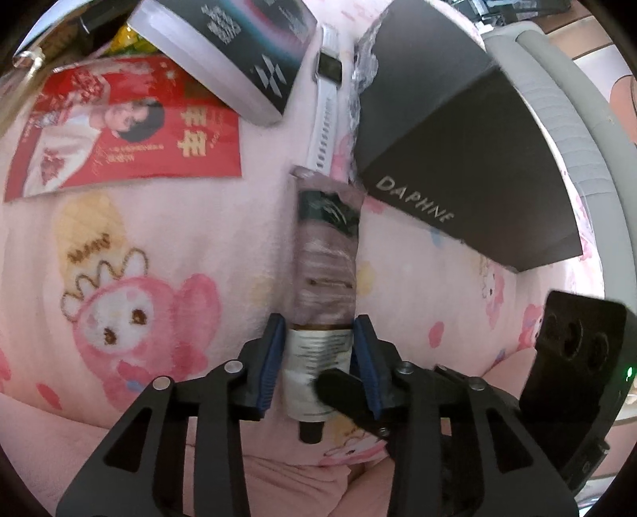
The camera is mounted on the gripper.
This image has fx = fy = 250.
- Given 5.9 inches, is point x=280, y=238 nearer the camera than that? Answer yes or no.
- Yes.
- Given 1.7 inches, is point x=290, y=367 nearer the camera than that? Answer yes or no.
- No.
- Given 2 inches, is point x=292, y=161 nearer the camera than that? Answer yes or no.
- No.
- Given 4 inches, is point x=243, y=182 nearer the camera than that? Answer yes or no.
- Yes.
